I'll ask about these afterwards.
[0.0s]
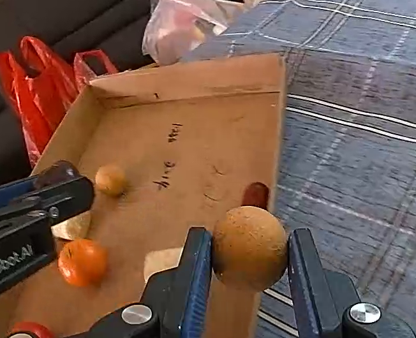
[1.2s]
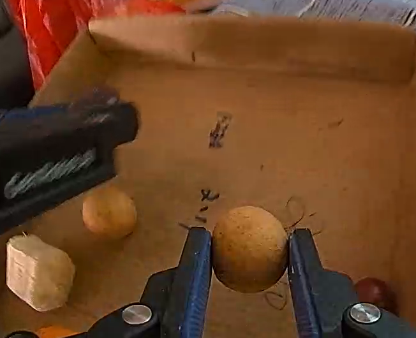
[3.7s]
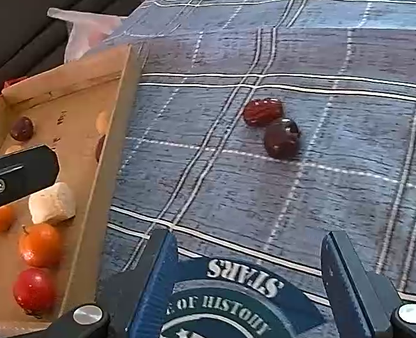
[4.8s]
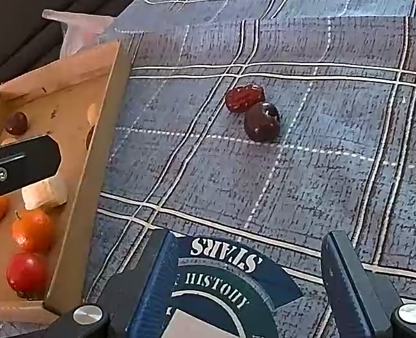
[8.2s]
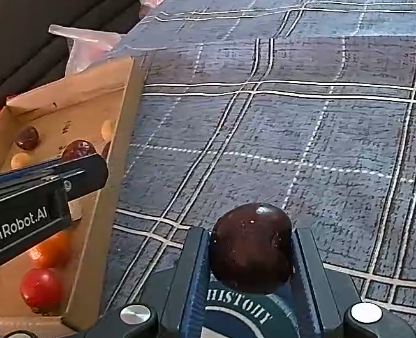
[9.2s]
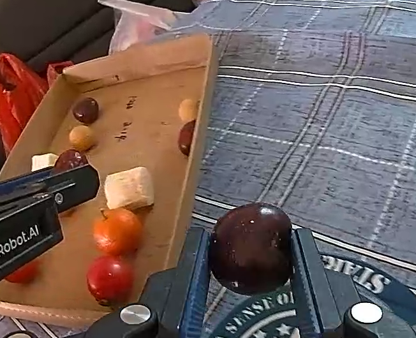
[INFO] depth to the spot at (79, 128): 14.9 inches.
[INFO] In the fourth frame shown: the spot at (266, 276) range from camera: 8.6 inches.
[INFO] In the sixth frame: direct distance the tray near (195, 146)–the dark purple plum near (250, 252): 7.5 inches.
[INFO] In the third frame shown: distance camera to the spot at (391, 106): 10.1 inches.
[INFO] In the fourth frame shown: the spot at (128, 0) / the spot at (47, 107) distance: 33.6 inches.
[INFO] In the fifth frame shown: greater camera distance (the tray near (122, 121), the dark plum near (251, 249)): The tray.
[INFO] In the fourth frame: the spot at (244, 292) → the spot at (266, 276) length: 0.6 inches.
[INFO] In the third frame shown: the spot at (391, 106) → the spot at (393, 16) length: 4.9 inches.
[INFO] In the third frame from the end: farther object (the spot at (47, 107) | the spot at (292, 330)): The spot at (47, 107).
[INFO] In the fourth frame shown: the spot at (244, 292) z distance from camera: 8.6 inches.
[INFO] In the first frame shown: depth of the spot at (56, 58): 37.6 inches.
